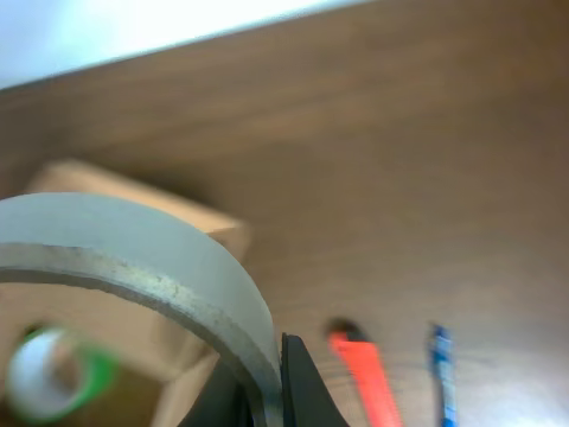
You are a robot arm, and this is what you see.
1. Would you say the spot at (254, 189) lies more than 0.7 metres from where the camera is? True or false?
false
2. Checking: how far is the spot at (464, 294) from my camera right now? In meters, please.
0.401
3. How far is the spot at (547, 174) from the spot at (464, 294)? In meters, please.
0.152
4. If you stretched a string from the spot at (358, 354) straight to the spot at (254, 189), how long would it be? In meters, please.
0.205
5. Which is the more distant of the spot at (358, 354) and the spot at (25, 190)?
spot at (25, 190)
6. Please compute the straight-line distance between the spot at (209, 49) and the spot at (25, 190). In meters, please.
0.285
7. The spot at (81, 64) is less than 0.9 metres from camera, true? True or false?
true
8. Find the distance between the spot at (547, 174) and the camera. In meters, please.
0.409
